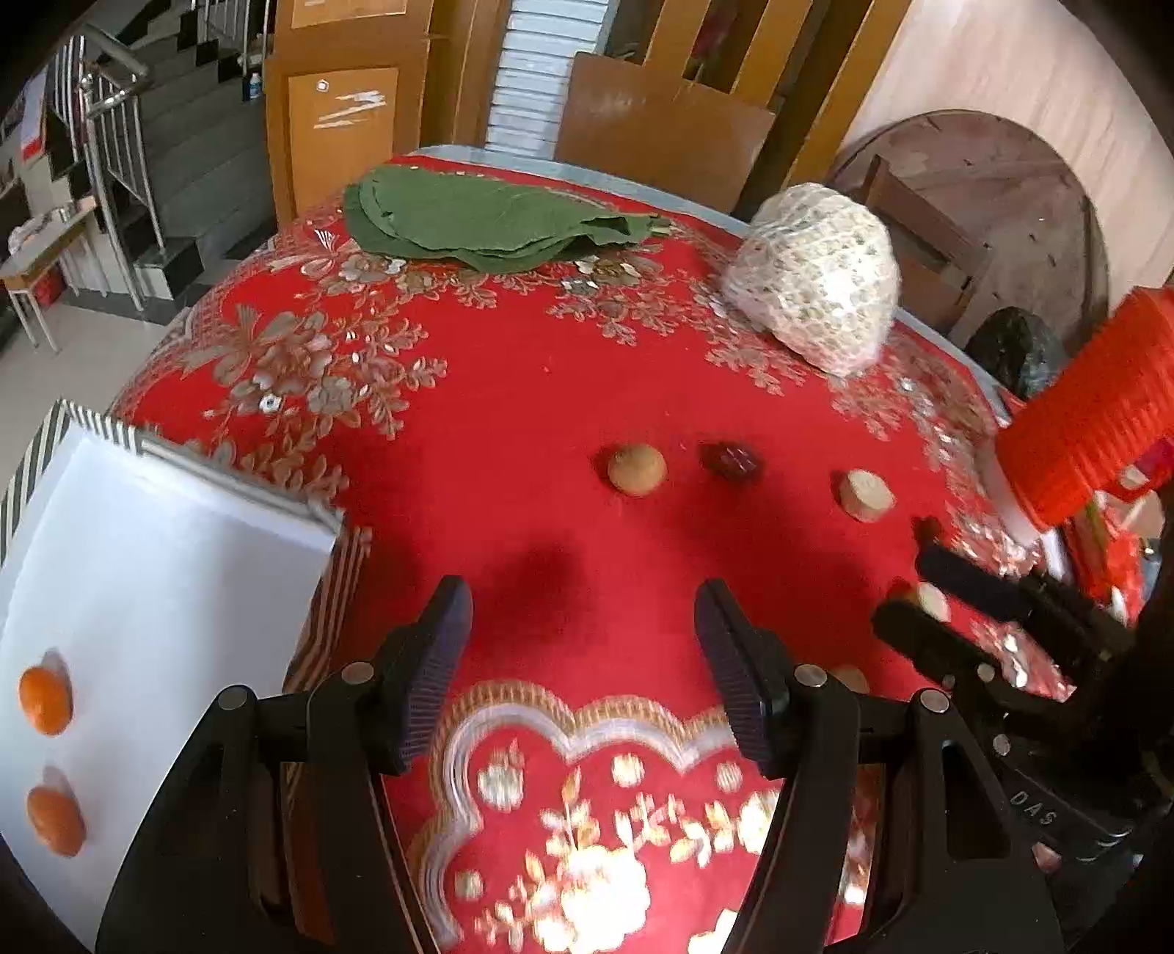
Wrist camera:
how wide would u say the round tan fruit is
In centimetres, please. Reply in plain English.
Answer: Close to 2.6 centimeters.
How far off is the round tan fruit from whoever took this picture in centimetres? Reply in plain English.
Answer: 19.7 centimeters.
